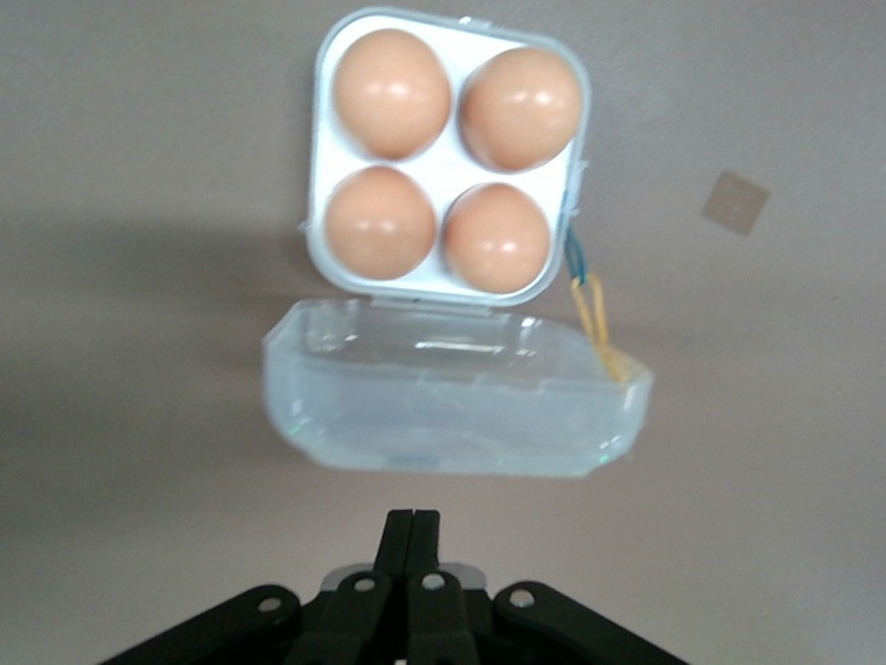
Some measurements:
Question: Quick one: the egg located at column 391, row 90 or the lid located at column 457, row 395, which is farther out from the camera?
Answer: The egg is farther.

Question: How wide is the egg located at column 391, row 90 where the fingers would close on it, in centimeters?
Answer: Just about 4.0 centimeters.

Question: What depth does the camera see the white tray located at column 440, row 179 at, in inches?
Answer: 8.2 inches from the camera.

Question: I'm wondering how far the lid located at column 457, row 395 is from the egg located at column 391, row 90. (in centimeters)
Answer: Looks like 10.6 centimeters.

